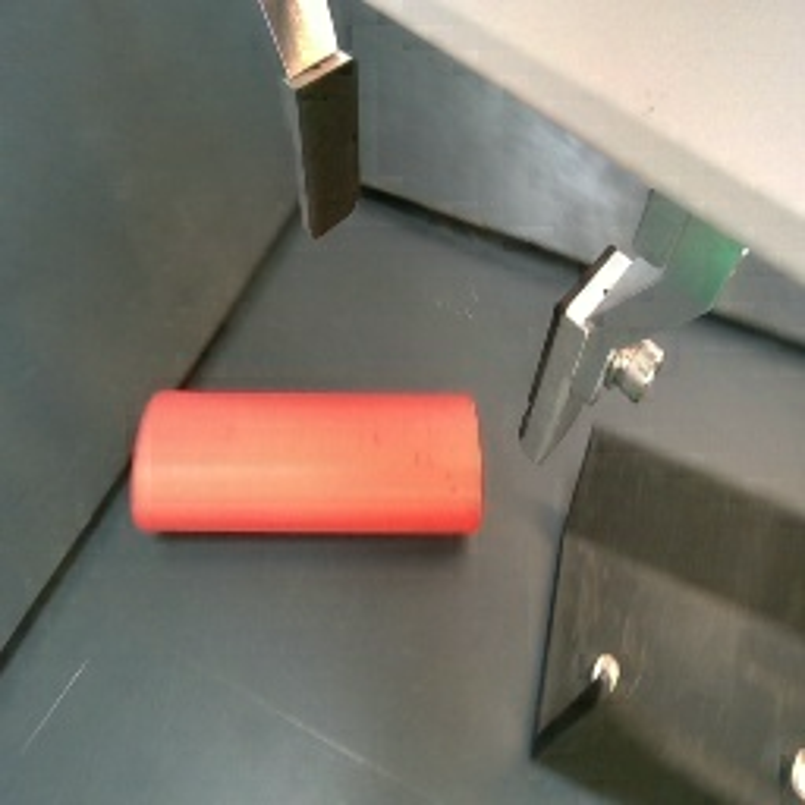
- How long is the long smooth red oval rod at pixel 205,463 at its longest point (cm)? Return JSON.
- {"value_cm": 14.9}
